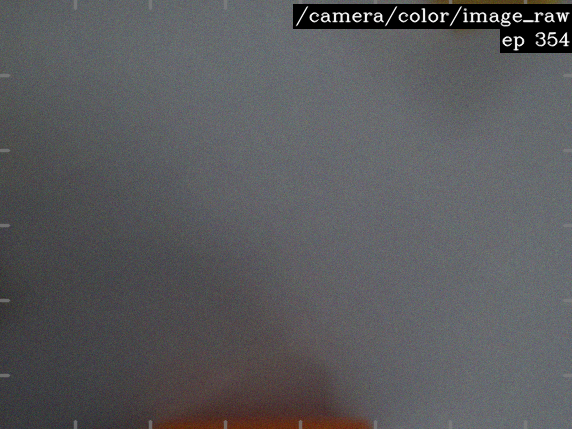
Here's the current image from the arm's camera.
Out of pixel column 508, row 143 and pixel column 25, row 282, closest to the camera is pixel column 25, row 282.
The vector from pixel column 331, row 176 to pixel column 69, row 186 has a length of 2.7 centimeters.
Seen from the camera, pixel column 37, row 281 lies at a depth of 11.6 centimeters.
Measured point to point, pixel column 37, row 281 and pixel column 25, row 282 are 0.1 centimeters apart.
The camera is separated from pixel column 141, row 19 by 11.2 centimeters.
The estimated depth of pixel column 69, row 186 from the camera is 11.4 centimeters.
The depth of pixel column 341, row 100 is 12.6 centimeters.
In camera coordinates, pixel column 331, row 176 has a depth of 12.8 centimeters.
